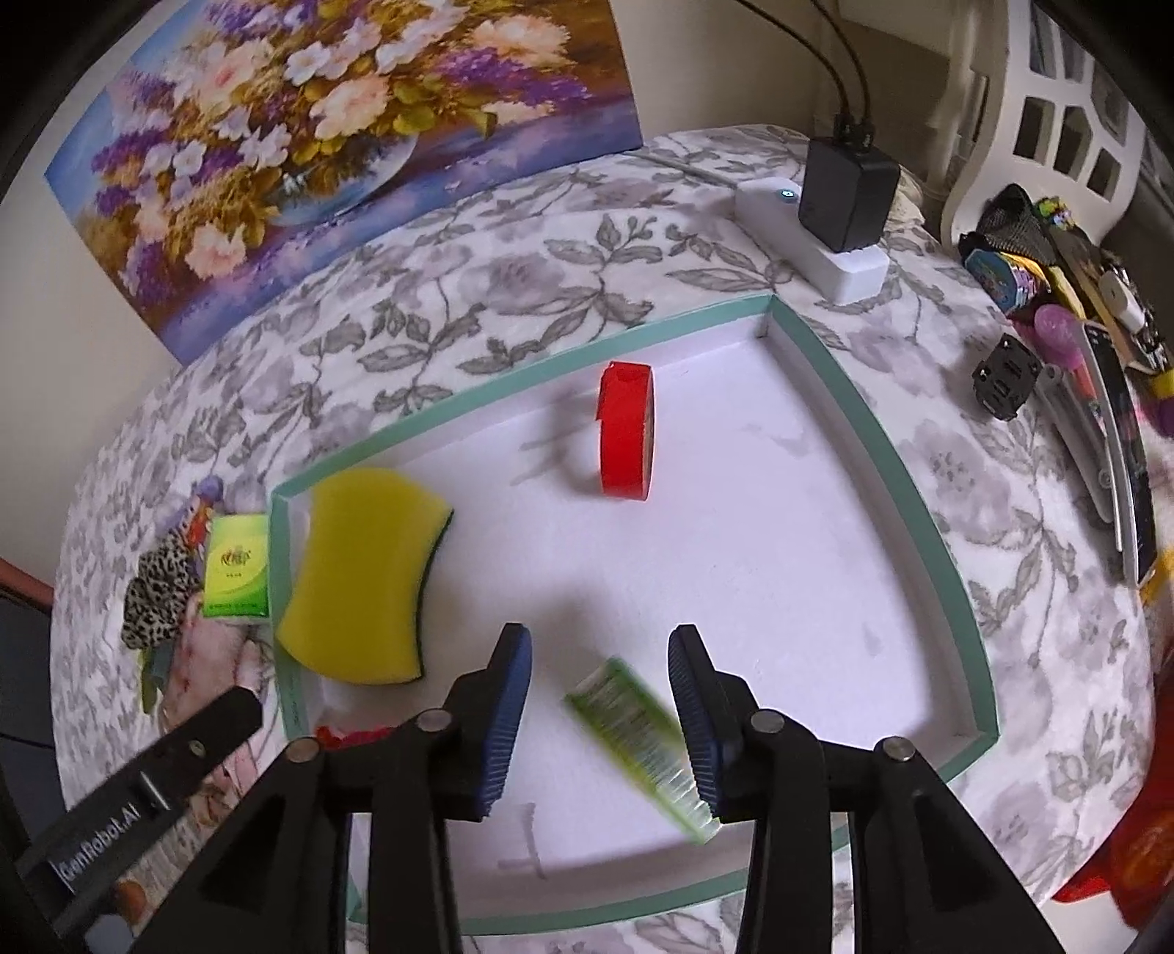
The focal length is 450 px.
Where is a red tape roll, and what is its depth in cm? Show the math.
Location: (625, 385)
Opposite edges: (625, 362), (625, 497)
Size in the image = 497 - 362 = 135 px
Actual size ≈ 5.2 cm
Depth = focal length × actual size / size in the image = 450 × 5.2 / 135 = 17.3 cm
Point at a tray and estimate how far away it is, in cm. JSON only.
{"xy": [784, 531], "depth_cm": 18.2}
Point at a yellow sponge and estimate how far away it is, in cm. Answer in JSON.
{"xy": [376, 528], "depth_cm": 18.1}
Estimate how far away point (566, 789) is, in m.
0.160
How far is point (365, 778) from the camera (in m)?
0.063
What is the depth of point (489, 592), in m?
0.195
